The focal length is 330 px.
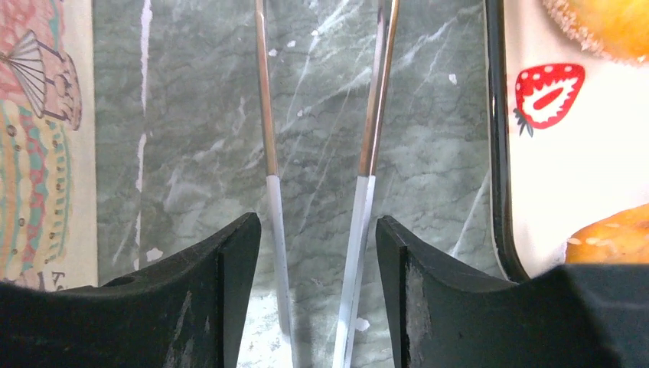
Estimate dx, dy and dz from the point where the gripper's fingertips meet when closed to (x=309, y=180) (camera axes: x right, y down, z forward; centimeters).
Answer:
(-0.5, -2.0, 2.0)

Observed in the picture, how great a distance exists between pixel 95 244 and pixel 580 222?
0.244 metres

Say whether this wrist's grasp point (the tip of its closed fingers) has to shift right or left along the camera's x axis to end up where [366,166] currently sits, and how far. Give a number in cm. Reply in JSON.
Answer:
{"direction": "right", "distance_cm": 2.4}

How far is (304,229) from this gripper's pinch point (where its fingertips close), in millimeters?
21

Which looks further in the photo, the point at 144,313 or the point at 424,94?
the point at 424,94

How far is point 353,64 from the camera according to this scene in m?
0.170

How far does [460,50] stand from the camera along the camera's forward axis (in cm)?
16.8

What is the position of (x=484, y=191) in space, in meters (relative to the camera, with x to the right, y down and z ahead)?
(0.076, 0.004, 0.163)

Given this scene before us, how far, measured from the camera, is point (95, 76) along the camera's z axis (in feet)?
0.584

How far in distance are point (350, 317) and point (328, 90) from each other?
0.115 metres

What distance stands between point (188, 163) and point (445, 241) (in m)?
0.137

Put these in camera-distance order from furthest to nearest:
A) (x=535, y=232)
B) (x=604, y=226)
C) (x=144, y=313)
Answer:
1. (x=535, y=232)
2. (x=604, y=226)
3. (x=144, y=313)

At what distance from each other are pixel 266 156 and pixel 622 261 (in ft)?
0.490

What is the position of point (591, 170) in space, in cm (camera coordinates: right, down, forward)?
(12.5, -0.6, 15.8)

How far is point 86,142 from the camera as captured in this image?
17.5cm

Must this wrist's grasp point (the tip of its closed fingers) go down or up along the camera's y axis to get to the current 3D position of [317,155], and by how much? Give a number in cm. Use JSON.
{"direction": "up", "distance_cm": 3.2}

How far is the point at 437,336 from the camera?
0.067m

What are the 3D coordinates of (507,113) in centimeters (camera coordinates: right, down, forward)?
(8.0, -3.1, 15.0)

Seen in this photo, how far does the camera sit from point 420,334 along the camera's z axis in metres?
0.081

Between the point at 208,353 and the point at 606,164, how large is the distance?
187 millimetres

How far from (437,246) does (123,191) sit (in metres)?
0.165

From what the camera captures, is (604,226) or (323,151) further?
(323,151)

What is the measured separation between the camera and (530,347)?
0.139ft

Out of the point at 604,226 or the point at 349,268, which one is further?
the point at 349,268

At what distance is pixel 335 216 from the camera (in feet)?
0.548

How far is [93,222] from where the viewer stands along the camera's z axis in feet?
0.566

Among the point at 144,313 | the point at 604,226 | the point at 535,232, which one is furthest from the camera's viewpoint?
the point at 535,232
